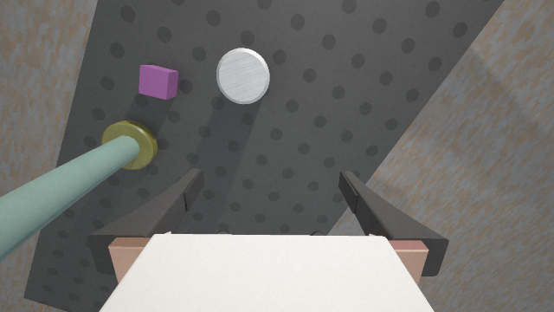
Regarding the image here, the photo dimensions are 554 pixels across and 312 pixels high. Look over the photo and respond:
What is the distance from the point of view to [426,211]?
123.1 cm

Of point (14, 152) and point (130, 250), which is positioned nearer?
point (130, 250)

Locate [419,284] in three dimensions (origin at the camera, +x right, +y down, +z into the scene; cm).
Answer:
(83.6, 75.5, 141.4)

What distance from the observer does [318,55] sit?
1.312 ft

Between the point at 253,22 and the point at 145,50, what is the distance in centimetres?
18.1

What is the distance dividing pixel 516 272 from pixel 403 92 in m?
1.71

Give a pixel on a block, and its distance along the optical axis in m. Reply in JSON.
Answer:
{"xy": [157, 81], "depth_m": 0.370}

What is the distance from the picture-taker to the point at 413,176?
1.16 meters

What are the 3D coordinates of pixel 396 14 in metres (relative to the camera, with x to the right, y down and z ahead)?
(0.189, -0.224, 0.381)

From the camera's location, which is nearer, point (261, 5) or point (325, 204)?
point (261, 5)

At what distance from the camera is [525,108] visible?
105.1cm

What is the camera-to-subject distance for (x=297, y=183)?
0.48 meters

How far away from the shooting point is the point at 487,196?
1207 mm

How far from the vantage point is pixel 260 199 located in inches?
19.54

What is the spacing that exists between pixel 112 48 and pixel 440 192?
139.0 cm

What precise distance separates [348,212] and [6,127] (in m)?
1.60

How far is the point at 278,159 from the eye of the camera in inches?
18.32

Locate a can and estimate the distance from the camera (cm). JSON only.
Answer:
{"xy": [243, 75], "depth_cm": 29.4}

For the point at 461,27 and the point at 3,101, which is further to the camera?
the point at 3,101
